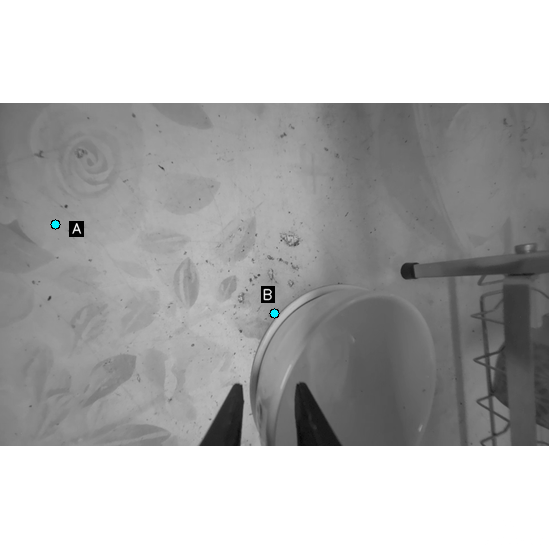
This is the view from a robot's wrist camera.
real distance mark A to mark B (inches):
6.8
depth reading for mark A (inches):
5.4
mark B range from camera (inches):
6.8
